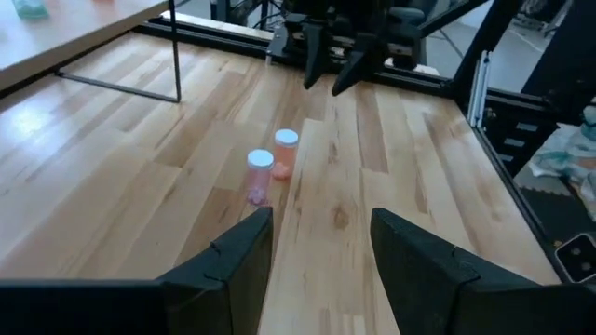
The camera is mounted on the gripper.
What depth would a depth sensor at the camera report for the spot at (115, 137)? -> 38.6 cm
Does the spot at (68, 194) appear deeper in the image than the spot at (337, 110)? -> Nope
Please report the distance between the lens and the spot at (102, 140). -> 37.8 cm
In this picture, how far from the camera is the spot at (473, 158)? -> 49.3 cm
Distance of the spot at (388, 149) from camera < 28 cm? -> Nope
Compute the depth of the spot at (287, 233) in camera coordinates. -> 31.9 cm
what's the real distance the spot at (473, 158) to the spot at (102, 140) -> 54.8 cm
